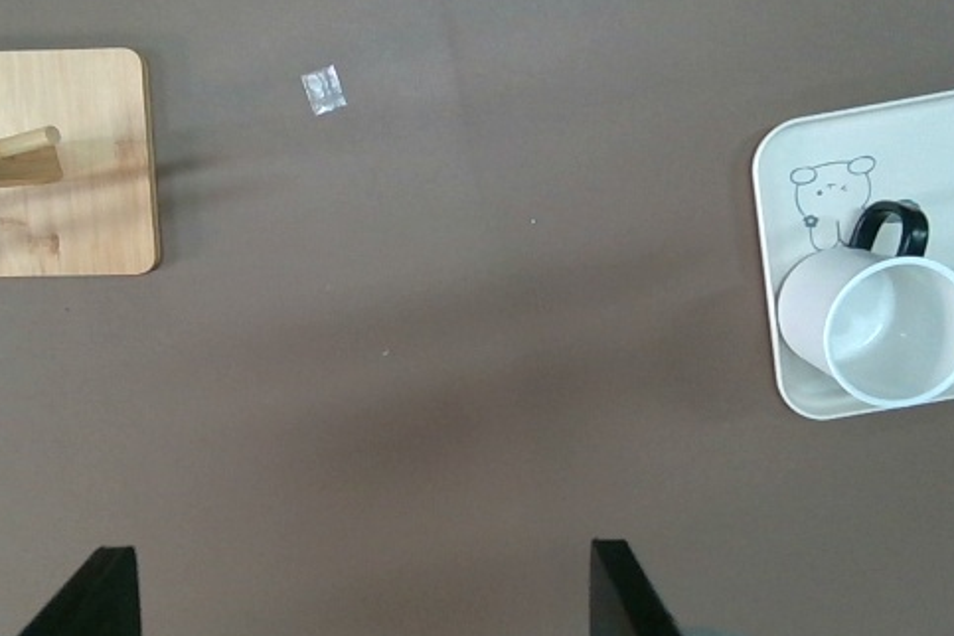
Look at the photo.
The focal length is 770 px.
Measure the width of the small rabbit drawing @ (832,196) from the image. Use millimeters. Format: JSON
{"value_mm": 51}
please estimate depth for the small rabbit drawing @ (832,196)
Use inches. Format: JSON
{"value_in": 21.2}
